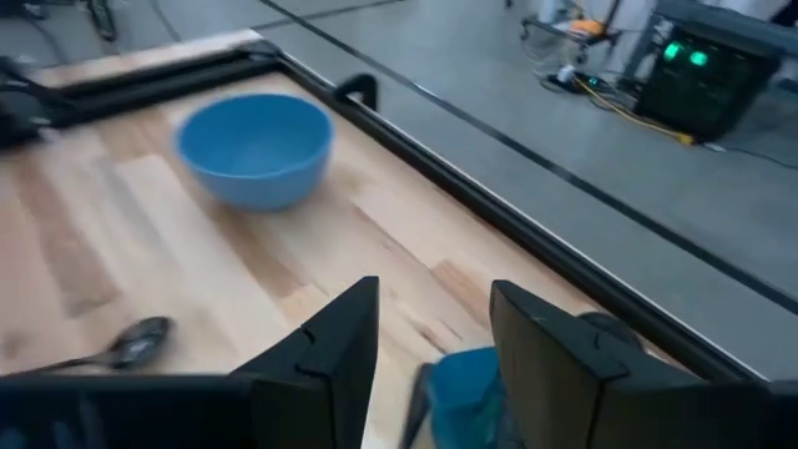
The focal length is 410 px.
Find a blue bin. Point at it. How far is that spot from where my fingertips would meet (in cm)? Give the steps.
Where the fingertips would meet: pixel (438, 296), depth ≈ 10.9 cm
Blue bin: pixel (256, 139), depth ≈ 46.2 cm
Ahead = object depth − fingertip depth = 46.2 − 10.9 = 35.3 cm
Right of the fingertips ≈ -17.3 cm
Down from the fingertips ≈ -11.9 cm
Total distance = √(ahead² + right² + down²) = √(35.3² + (-17.3)² + (-11.9)²) = 41.1 cm
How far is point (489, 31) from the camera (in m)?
3.301
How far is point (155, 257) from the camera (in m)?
0.369
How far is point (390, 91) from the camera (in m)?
2.502
